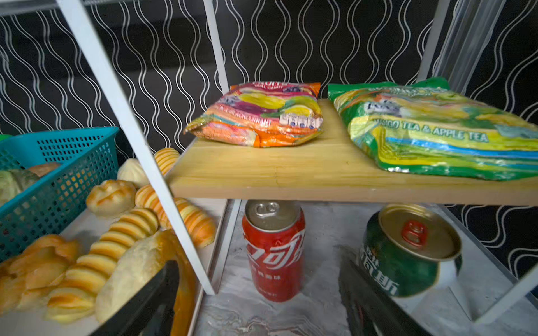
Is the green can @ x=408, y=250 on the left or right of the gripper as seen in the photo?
Confirmed: right.

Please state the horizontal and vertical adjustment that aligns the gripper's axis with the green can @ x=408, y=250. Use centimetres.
To line the gripper up with the green can @ x=408, y=250 in its own frame, it should move 11.4 centimetres right and 3.1 centimetres down.

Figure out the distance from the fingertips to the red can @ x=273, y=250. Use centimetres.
Close to 7.7 centimetres.

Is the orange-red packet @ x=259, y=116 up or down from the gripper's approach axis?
It's up in the gripper's frame.

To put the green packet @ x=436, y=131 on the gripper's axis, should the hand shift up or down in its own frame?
To aim directly at the green packet @ x=436, y=131, the end effector must shift, in its own frame, up.

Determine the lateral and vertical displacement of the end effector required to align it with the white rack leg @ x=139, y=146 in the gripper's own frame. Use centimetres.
Move the gripper 8.0 centimetres left and 4.0 centimetres up.

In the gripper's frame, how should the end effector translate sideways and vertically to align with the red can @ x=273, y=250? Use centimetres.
The sideways and vertical offset from the gripper's axis to the red can @ x=273, y=250 is 1.4 centimetres right and 5.3 centimetres down.

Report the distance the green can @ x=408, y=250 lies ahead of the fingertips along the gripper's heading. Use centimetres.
Close to 3.6 centimetres.

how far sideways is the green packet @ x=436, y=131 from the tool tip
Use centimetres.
Looks like 12.3 centimetres right.

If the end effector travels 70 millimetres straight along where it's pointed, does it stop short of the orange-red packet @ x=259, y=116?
yes

